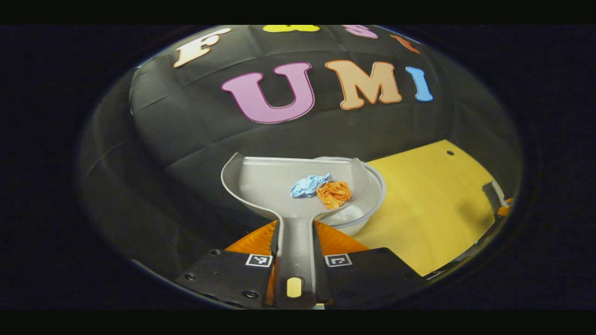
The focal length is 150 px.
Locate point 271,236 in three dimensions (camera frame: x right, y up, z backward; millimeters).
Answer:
(-20, -57, -101)

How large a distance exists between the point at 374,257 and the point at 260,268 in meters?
0.061

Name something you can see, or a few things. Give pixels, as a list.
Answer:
- grey plastic dustpan [274, 181]

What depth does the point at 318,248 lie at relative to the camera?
8.2cm

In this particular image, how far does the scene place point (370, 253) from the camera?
0.065 m

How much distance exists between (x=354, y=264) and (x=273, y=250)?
0.051 meters

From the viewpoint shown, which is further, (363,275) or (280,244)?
(280,244)

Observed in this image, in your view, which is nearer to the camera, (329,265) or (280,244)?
(329,265)

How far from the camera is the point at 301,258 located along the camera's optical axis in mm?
90

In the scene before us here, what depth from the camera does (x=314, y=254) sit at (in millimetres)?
77

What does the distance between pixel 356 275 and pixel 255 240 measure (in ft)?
0.241

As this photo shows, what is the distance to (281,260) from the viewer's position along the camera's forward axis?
85 millimetres

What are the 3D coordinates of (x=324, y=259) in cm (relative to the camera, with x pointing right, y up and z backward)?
(1.4, -5.5, -6.6)

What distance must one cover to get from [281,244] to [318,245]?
2.8 centimetres

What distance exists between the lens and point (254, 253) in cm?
7.7

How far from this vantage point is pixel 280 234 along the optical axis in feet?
0.343

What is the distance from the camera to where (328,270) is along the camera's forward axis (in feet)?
0.182
